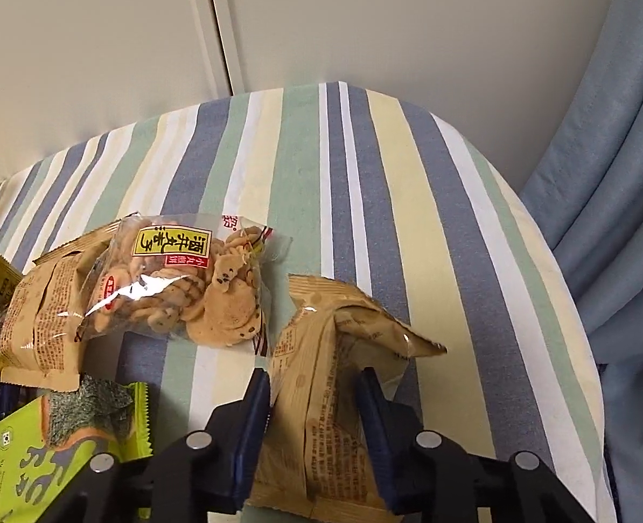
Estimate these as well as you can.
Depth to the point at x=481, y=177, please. around 20.5 centimetres
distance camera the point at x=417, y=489 around 6.1 centimetres
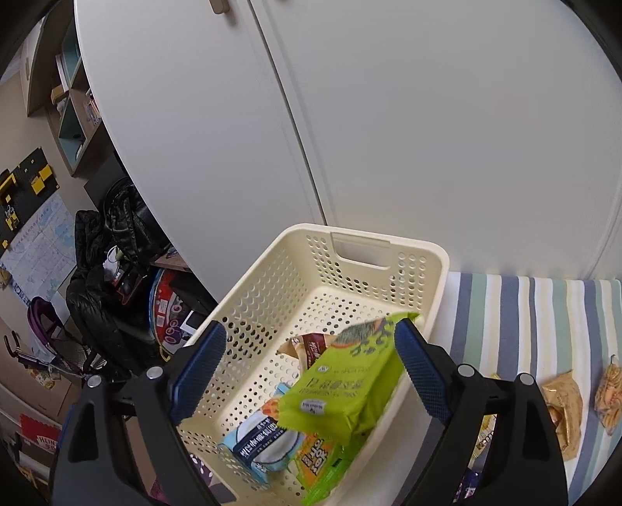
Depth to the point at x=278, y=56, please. around 18.7 centimetres
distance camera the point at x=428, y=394 around 7.2 centimetres
